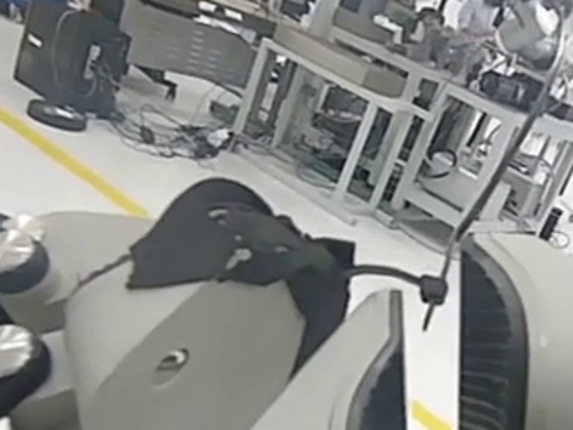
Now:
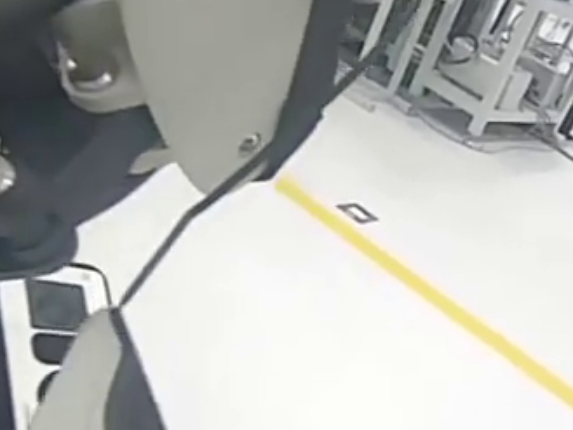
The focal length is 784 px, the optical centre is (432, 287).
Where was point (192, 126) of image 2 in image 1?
out of view
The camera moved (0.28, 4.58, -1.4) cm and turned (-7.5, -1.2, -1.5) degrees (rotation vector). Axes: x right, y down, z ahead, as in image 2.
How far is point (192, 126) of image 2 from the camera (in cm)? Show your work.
In image 1: out of view, so can't triangulate
Depth by eye: about 14.1 cm
